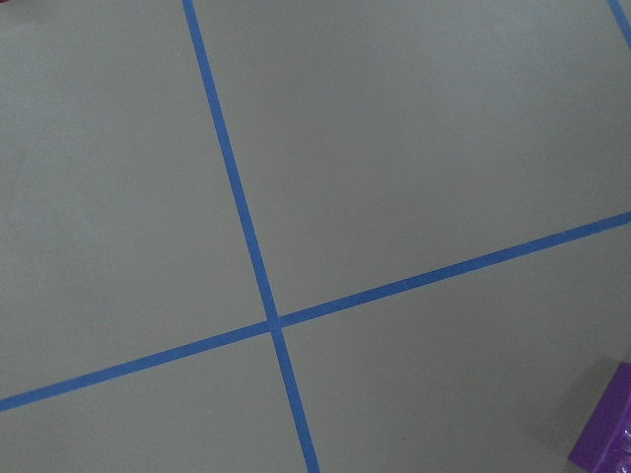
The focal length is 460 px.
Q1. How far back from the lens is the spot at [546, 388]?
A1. It's 15.1 inches away.

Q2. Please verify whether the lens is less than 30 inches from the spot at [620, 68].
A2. yes

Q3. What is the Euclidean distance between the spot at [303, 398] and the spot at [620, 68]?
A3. I get 16.5 inches.

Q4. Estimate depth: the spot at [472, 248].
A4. It's about 15.9 inches away.

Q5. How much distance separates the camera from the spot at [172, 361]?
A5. 15.7 inches.

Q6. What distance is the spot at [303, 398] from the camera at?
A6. I'd estimate 15.3 inches.

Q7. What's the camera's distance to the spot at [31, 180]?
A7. It's about 17.0 inches away.

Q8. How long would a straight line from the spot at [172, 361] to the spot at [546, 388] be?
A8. Around 12.6 inches, point to point.

